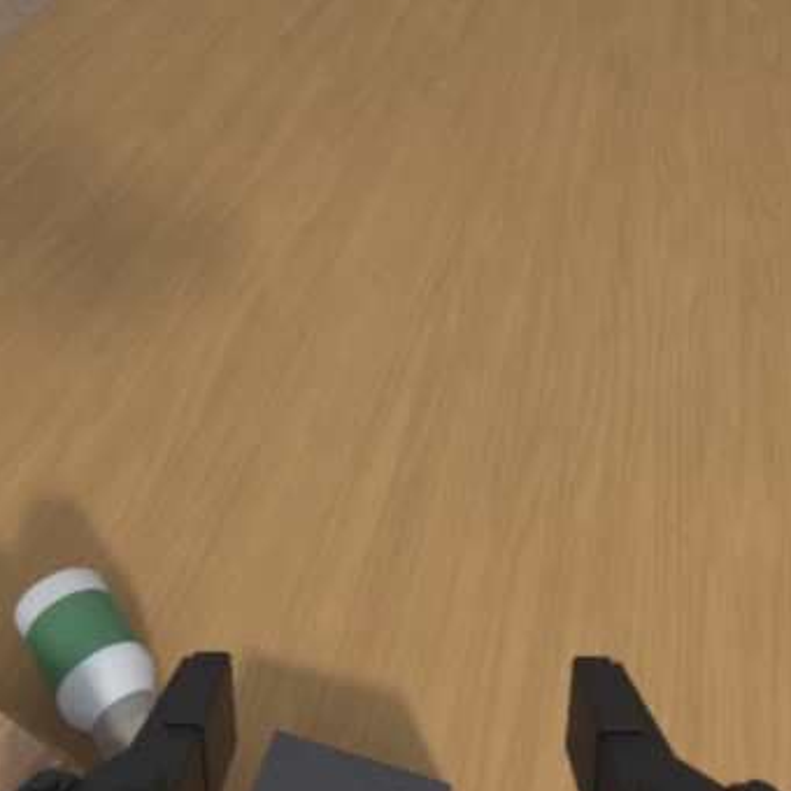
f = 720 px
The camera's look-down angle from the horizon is 49°.
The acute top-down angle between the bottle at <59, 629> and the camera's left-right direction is 50°.
